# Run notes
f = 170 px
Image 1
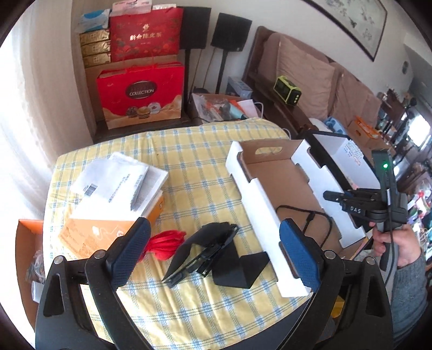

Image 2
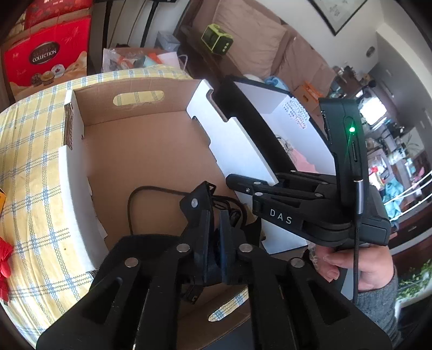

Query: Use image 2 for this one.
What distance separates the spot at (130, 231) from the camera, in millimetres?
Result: 136 millimetres
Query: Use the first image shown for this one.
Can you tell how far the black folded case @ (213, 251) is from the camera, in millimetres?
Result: 197 millimetres
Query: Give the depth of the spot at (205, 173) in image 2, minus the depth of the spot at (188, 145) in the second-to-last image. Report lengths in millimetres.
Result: -127 millimetres
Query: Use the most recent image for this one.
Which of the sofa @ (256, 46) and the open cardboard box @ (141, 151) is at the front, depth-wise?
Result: the open cardboard box
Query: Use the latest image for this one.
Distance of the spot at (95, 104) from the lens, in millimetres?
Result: 144 millimetres
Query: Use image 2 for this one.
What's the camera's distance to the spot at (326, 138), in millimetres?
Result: 415 millimetres
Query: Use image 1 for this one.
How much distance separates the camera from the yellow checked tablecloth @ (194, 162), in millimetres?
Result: 311 millimetres
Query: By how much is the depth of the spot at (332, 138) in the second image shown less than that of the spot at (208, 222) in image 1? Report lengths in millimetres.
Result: 152 millimetres
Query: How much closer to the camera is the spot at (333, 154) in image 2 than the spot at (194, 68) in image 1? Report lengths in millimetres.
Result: 658 millimetres
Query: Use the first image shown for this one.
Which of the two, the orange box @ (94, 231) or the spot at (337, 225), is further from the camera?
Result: the spot at (337, 225)
